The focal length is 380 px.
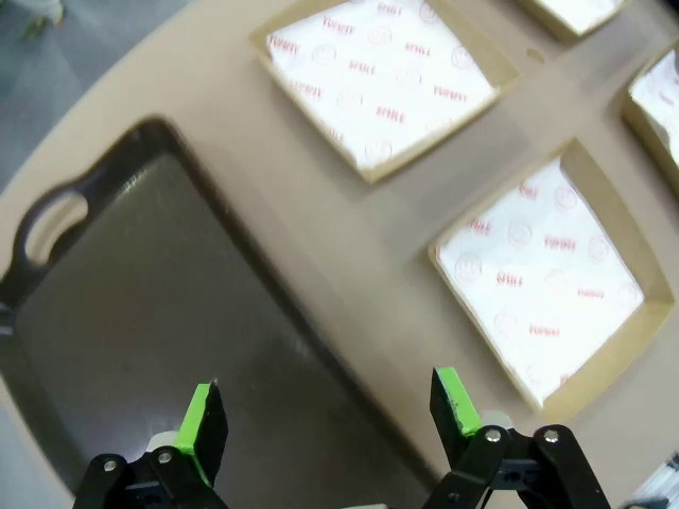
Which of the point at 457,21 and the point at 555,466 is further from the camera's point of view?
the point at 457,21

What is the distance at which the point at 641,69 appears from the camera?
0.232 metres

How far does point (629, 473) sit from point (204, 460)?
32.7 centimetres

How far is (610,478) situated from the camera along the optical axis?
0.708 feet

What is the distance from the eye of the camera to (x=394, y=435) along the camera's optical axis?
9.11 inches

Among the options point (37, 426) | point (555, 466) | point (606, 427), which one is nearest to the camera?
point (555, 466)

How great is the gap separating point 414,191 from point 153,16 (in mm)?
1309

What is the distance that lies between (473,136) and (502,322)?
0.418 ft

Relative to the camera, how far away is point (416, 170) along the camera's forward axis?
24.6 cm

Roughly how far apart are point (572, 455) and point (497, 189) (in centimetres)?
19.8

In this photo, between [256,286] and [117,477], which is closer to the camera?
[117,477]

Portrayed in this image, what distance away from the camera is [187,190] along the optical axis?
258 millimetres

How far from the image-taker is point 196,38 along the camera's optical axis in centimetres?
27.2

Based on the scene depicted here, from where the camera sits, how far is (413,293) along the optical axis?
0.791 feet

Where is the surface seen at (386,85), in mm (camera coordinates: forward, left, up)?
(251, -34, 123)

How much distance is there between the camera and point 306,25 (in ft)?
0.835

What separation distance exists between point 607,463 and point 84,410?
16.98 inches

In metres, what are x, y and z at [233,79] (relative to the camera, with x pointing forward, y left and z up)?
(0.264, 0.080, 0.138)

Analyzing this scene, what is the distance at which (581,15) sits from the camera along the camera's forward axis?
221 millimetres

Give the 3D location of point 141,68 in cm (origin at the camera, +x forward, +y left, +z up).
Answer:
(27.5, 17.2, 16.7)

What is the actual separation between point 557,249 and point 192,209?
10.03 inches

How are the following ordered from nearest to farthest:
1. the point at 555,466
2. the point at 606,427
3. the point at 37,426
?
the point at 555,466
the point at 606,427
the point at 37,426
